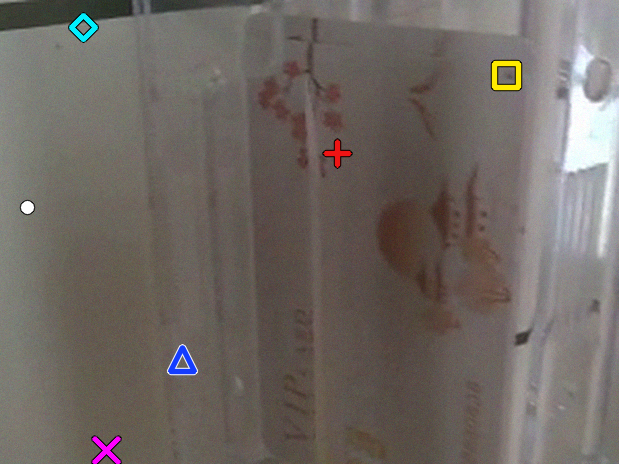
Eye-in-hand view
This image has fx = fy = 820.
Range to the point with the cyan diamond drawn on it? roughly 12.5 cm
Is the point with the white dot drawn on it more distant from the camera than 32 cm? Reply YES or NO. NO
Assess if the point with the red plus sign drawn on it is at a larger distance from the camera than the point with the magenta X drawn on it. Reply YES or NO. NO
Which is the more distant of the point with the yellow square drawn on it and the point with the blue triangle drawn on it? the point with the blue triangle drawn on it
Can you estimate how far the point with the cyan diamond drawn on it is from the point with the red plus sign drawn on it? roughly 4.6 cm
